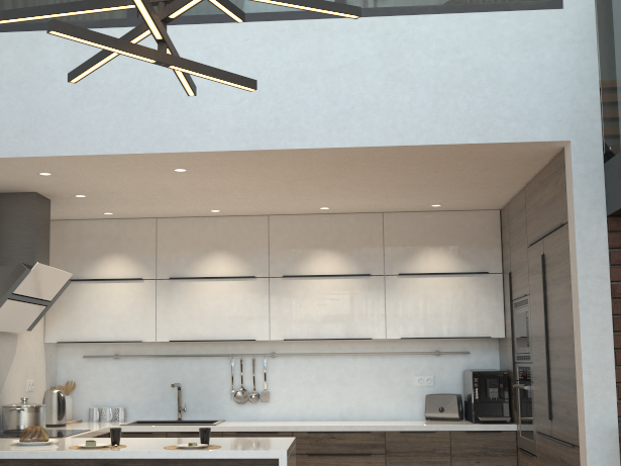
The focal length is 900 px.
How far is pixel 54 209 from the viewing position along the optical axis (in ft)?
21.0

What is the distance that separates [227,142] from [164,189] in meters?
1.14

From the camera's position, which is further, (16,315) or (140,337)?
(140,337)

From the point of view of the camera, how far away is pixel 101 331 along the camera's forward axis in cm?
670

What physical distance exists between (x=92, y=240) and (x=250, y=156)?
2418 millimetres

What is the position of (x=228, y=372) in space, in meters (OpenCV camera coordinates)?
(-0.64, 1.09, 6.93)

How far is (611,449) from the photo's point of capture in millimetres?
4429

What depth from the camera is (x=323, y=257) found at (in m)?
6.72

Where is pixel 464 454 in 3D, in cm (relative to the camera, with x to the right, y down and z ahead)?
(107, 153, 621)

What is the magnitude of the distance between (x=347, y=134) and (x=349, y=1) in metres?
0.75

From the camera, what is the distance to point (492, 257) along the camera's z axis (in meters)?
6.67

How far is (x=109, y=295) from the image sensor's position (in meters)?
6.73

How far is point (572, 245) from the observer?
4.66 m

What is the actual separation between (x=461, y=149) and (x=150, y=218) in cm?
287

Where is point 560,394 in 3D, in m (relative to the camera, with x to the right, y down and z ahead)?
(1.36, 0.88, 4.94)

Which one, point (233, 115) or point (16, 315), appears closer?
point (233, 115)

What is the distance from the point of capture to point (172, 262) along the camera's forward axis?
676cm

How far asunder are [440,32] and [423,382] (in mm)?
3040

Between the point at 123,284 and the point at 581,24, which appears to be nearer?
the point at 581,24

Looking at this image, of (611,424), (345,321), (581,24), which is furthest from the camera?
(345,321)

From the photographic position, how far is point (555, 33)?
15.6ft

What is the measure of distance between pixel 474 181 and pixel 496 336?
1454mm

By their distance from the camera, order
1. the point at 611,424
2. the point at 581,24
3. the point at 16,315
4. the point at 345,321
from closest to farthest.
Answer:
the point at 611,424, the point at 581,24, the point at 16,315, the point at 345,321
